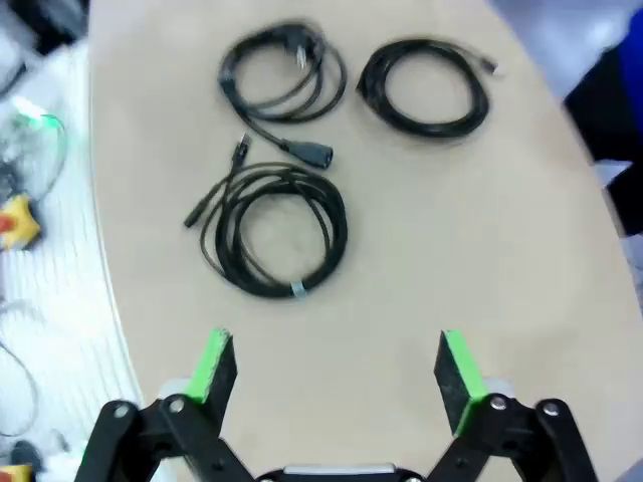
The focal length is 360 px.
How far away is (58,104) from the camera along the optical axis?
58.7 centimetres

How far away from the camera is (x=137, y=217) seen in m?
0.385

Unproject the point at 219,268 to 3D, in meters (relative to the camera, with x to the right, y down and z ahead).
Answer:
(-0.108, 0.016, 0.367)

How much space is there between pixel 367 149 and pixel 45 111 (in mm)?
682

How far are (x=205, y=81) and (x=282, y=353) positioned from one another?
33.8cm

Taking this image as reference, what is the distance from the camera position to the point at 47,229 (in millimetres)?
552

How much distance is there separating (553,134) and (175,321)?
488 mm

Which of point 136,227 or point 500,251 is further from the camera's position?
point 136,227

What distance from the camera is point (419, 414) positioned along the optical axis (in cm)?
33.0

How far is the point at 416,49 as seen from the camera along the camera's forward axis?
383 millimetres

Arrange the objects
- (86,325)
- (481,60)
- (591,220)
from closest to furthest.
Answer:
(591,220) → (481,60) → (86,325)

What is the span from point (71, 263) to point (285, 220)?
0.440 m

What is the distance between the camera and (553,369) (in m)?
0.325

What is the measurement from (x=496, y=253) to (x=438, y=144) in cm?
13.3

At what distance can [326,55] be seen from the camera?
1.325ft

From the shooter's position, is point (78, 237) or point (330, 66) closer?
point (330, 66)

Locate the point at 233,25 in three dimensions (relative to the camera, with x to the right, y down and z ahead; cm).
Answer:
(-12.3, -31.1, 42.2)

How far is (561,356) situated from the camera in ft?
1.072

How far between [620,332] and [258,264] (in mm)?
428

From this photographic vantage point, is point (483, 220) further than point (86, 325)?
No

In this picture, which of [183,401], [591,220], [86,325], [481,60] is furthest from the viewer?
[86,325]

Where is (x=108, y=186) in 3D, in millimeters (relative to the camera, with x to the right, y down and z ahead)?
(-268, -83, 395)

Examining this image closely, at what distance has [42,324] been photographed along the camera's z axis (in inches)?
20.52
